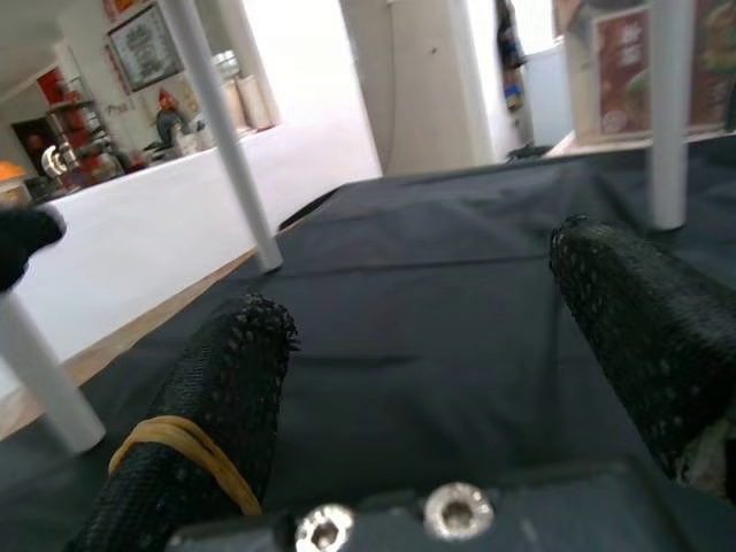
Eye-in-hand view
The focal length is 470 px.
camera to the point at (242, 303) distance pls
~9.2 cm
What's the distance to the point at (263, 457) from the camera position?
~7.7 cm
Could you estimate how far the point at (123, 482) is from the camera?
~6.0 cm
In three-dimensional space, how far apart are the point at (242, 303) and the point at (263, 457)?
~3.0 cm
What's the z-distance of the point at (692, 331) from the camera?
~6.1 cm
